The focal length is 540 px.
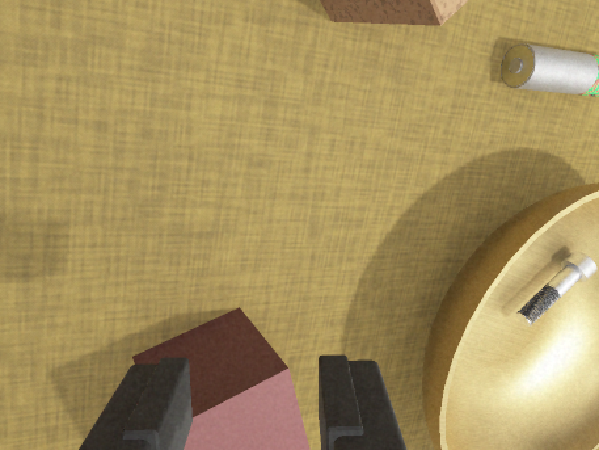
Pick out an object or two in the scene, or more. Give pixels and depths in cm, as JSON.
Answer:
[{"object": "bowl", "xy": [572, 347], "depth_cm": 32.0}, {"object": "bolt", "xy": [557, 286], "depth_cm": 28.4}, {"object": "block", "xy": [236, 394], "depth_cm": 17.3}, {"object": "battery", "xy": [564, 71], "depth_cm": 23.1}]

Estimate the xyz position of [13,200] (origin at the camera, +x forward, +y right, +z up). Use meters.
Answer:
(0.164, -0.087, 0.008)

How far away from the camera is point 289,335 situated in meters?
0.232

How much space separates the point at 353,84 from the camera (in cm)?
20.6

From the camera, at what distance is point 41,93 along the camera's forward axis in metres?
0.158

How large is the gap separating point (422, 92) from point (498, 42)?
4.3 cm

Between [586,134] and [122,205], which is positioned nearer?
[122,205]

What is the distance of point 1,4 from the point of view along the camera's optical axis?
0.147 metres

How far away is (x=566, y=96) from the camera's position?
0.264 m

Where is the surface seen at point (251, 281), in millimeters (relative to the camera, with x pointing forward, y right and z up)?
(214, -19, -22)

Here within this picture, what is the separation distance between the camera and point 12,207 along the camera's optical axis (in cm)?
16.5

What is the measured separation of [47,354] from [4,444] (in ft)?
0.119

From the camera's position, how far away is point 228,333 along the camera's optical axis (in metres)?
0.202

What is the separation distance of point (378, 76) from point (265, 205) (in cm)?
6.6

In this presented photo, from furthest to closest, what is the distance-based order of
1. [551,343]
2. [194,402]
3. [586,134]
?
[551,343] > [586,134] > [194,402]

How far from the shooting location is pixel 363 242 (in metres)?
0.235

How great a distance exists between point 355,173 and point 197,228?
0.225ft
